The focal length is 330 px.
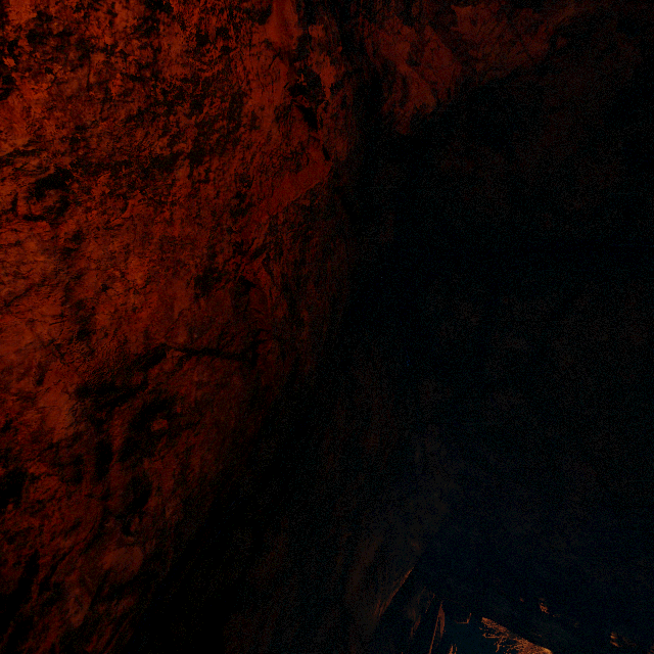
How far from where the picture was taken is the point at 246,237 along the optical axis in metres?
1.49

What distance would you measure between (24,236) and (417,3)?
2.82m

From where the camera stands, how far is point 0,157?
872 mm

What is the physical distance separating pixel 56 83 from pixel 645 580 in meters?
6.72

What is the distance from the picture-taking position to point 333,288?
2094 millimetres

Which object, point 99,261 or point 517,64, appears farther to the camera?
point 517,64

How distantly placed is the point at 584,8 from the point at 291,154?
84.2 inches

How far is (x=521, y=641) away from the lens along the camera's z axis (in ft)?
16.6

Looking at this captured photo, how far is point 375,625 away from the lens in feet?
12.1

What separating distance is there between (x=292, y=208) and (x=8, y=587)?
164 cm

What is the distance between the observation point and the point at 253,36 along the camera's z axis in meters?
1.44

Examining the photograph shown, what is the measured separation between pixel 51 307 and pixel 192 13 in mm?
1174

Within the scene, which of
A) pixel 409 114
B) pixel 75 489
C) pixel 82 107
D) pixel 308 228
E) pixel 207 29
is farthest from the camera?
pixel 409 114

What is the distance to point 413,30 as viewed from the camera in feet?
7.58

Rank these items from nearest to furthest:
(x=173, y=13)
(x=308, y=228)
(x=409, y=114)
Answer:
(x=173, y=13), (x=308, y=228), (x=409, y=114)

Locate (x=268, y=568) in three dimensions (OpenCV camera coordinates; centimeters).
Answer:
(-29, 121, 163)

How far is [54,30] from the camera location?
0.92m

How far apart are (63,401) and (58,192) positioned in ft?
1.98

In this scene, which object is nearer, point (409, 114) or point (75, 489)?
point (75, 489)

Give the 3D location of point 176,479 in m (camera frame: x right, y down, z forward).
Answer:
(-0.50, 0.51, 1.09)

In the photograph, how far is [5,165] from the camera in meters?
0.88

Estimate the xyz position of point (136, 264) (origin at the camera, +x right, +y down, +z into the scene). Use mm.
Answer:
(-635, -209, 1090)

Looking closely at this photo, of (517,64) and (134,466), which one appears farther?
(517,64)
